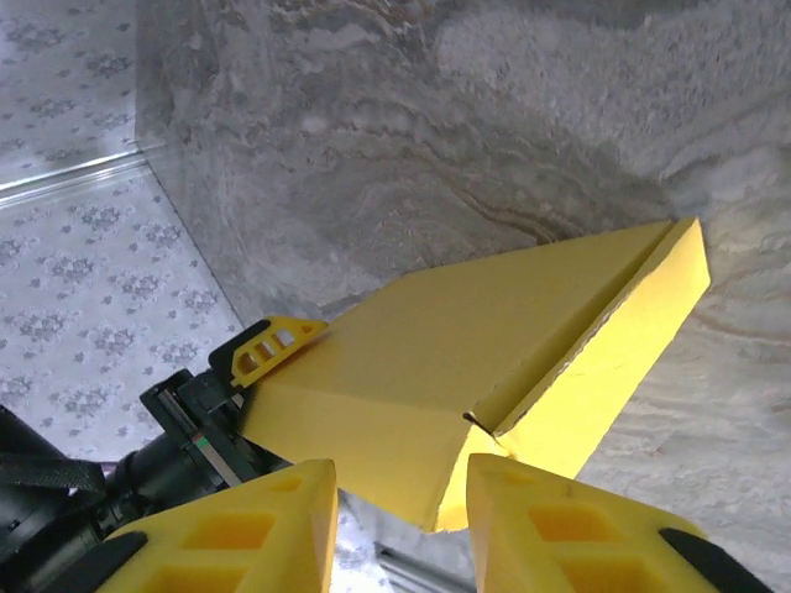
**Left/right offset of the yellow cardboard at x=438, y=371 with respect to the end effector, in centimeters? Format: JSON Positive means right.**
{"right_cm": 1.2}

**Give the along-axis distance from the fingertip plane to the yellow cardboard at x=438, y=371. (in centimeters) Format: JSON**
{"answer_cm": 5.7}

